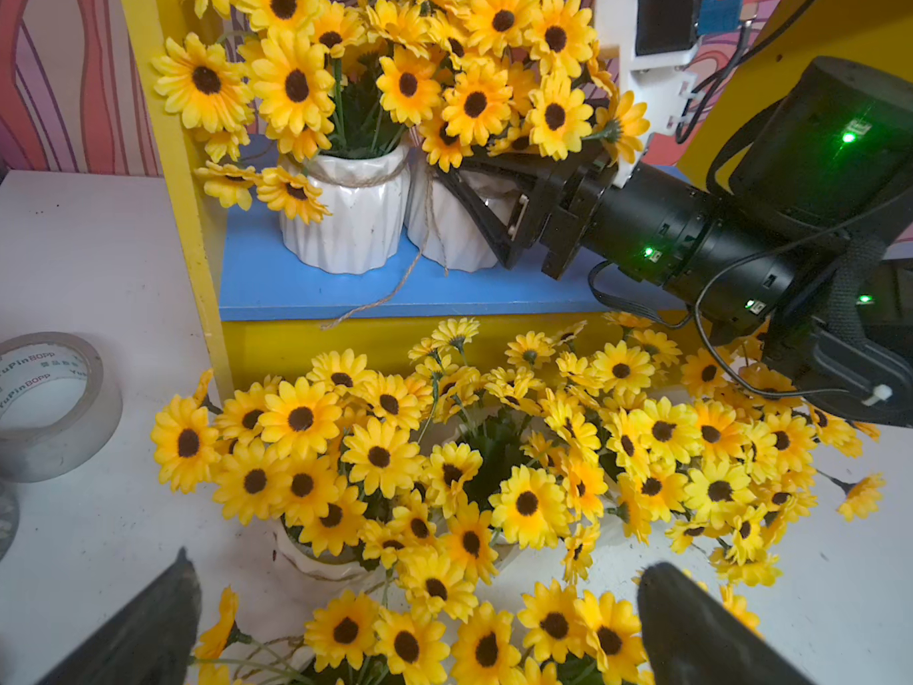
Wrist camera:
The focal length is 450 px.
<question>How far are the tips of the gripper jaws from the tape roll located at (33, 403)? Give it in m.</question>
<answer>0.41</answer>
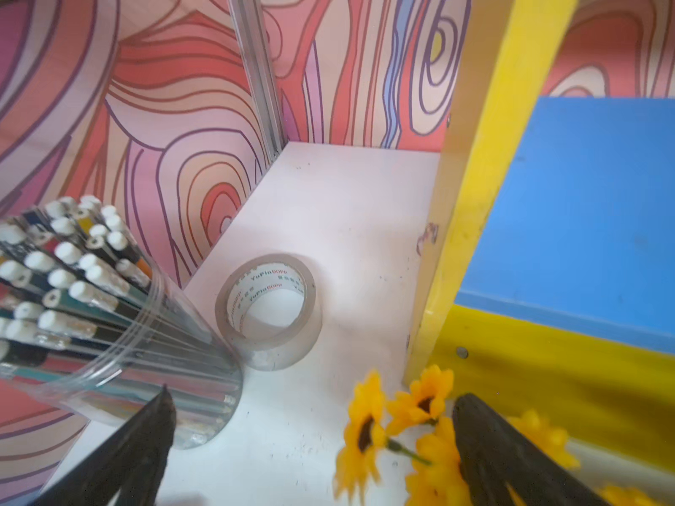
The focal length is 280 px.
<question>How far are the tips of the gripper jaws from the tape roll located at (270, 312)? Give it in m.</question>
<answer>0.22</answer>
